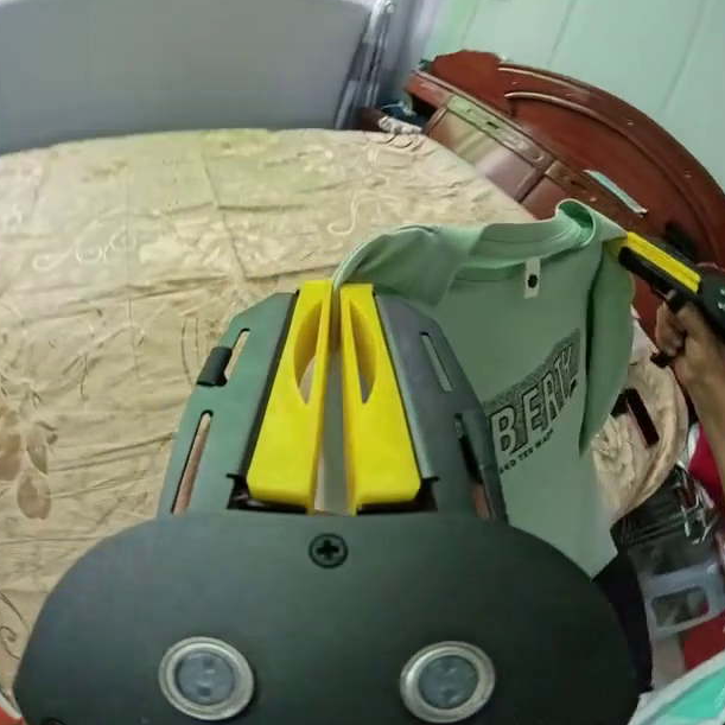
I'd like to know which is nearer the camera: point (x=157, y=350) or point (x=278, y=578).
point (x=278, y=578)
In this picture, how far from the camera is point (x=57, y=415), in inches? Leave out the unit.
16.4
Quick one: depth of point (x=154, y=156), in inches? Leave out the unit.
33.6
For this image, is the camera closer to point (x=405, y=16) or not, when compared with point (x=96, y=195)? Reply YES or NO.
NO.
Estimate the real-world distance between point (x=553, y=58) and point (x=157, y=350). (Unit: inches) Leave out the unit.
75.2
Give me the range from the camera to point (x=553, y=58). (Unit: inches) Leave out the unit.
38.1
